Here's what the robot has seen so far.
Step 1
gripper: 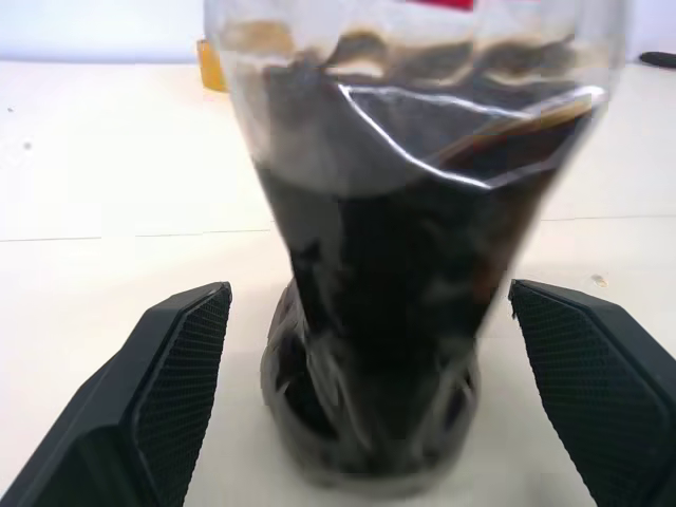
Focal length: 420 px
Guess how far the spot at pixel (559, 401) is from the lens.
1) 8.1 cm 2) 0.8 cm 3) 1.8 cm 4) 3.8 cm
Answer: 1
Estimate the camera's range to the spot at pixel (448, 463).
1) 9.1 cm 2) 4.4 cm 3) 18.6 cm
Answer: 1
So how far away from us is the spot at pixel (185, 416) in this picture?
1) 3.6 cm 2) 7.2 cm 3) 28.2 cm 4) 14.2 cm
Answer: 2
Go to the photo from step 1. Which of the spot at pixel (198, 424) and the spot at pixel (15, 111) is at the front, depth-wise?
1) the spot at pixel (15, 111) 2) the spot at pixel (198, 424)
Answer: 2
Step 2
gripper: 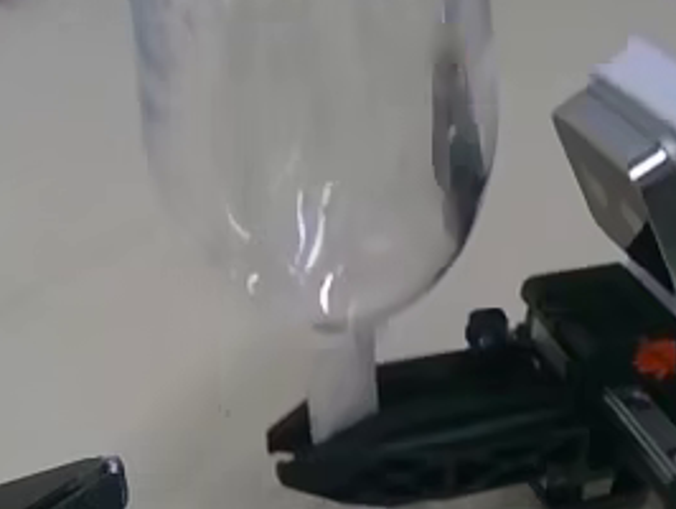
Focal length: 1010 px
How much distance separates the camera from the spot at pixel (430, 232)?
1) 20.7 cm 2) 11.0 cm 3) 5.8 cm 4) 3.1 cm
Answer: 1
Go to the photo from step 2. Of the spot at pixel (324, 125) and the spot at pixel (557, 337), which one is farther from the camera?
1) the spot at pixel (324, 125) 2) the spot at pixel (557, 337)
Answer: 2
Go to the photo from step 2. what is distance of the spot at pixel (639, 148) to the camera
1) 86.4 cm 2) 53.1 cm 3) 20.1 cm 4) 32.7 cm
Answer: 3
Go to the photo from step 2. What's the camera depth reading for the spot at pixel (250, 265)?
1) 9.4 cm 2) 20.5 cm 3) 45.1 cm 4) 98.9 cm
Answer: 2
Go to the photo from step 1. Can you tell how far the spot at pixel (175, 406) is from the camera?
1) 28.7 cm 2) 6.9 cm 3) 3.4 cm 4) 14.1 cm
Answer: 2
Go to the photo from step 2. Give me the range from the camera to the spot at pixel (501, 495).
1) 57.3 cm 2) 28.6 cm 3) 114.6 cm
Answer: 2
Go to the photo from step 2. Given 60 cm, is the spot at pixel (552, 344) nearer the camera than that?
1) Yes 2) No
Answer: 1
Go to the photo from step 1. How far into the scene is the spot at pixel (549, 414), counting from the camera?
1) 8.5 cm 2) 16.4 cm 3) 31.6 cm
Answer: 1
